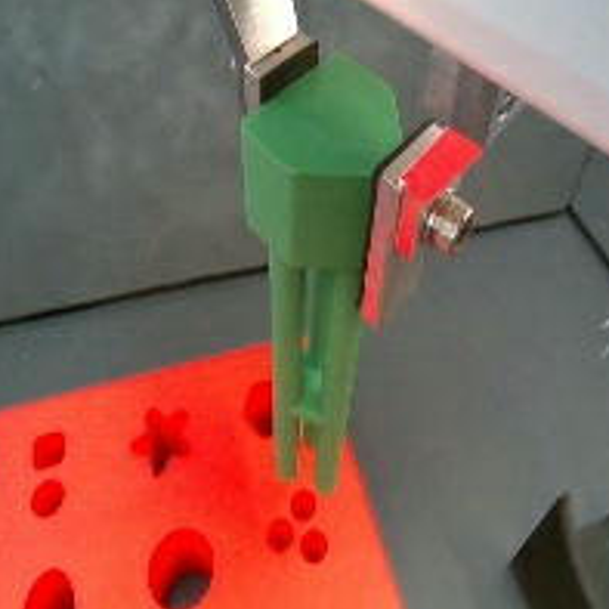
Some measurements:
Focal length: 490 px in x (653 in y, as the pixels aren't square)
I need to know if point 514,258 is closer than 1200 mm to the camera. Reply YES or NO.
YES
Tell me the distance from the viewpoint to point 193,54. No need to be exact.
426 mm
Need to know the nearer one: point 171,174 or point 360,292.
point 360,292
What's the range from the camera to point 103,162? No need to be exact.
411 mm
